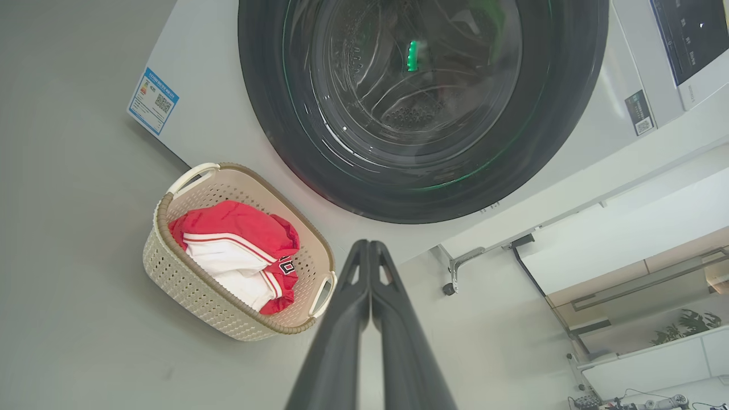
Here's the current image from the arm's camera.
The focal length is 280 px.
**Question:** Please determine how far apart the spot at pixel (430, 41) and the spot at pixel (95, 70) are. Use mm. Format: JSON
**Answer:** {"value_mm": 555}

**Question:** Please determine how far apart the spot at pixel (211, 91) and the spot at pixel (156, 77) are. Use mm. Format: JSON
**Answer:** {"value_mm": 100}

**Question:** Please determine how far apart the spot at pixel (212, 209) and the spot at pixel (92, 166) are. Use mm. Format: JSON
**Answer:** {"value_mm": 182}

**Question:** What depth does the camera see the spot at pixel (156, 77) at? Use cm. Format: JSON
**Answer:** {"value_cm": 46.5}

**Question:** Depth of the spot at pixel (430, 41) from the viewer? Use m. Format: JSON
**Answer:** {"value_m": 0.426}

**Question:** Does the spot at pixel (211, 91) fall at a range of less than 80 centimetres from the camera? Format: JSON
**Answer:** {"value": true}

